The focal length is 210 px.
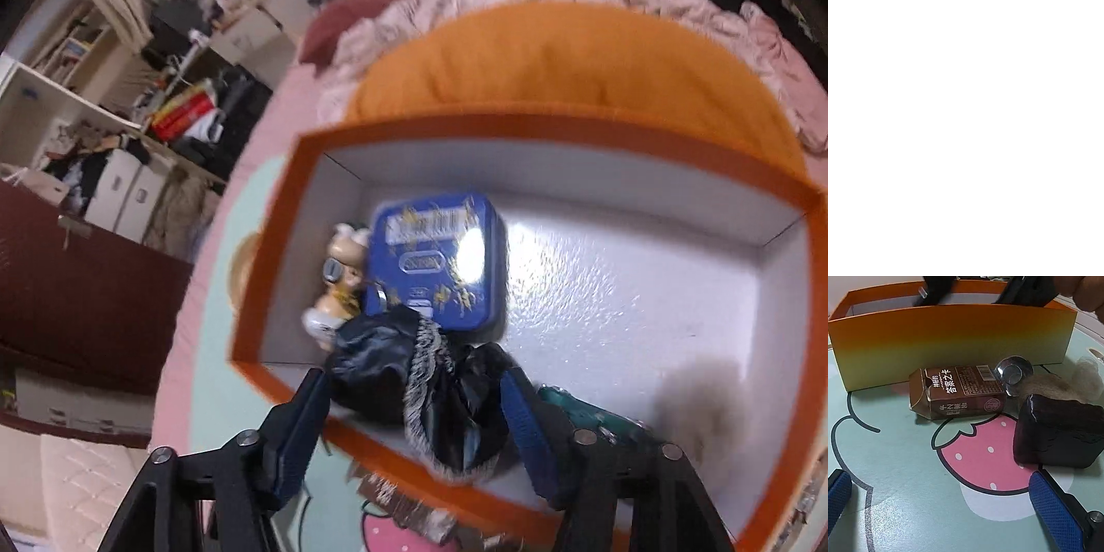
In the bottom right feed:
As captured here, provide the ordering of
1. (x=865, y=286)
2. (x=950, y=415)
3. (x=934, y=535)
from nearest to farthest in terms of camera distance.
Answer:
(x=934, y=535) < (x=950, y=415) < (x=865, y=286)

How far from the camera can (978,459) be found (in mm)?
128

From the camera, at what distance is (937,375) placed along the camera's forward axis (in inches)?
6.07

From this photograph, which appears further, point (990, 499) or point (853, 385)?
point (853, 385)

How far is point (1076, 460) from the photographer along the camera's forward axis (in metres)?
0.12

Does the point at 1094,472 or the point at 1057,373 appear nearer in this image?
the point at 1094,472

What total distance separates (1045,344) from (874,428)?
0.18 m

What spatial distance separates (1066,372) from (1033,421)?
0.15 meters

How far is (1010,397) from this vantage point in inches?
6.82

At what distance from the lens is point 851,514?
91 millimetres

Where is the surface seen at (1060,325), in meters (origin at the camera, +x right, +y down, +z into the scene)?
(0.096, -0.086, 0.182)

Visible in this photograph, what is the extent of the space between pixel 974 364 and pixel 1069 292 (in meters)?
0.10

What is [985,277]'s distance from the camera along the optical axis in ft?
4.03

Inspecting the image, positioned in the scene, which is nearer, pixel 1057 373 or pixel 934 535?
pixel 934 535

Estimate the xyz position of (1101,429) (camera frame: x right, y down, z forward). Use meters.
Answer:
(0.079, 0.009, 0.103)

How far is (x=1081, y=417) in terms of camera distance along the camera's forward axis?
10.6cm

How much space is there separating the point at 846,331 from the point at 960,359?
0.09 metres

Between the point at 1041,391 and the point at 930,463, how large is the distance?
85mm

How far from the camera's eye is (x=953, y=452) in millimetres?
130

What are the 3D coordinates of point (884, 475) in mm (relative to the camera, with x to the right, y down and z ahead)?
(-47, 36, 112)

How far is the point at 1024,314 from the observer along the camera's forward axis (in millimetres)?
162

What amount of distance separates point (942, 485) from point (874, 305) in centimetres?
22.5

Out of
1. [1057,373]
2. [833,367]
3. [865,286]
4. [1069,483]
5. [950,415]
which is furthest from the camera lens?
[865,286]
